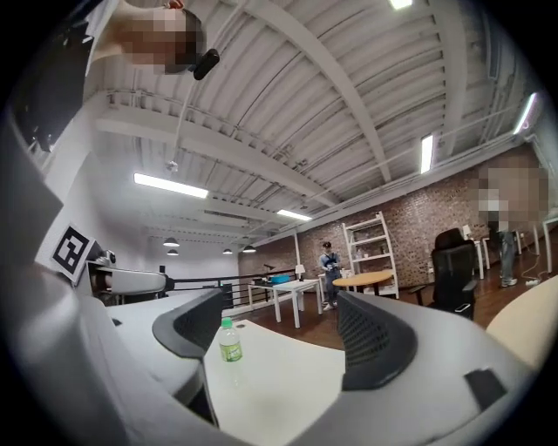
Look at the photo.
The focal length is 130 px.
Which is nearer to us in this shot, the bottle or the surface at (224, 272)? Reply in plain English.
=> Of the bottle and the surface at (224, 272), the camera is closer to the bottle.
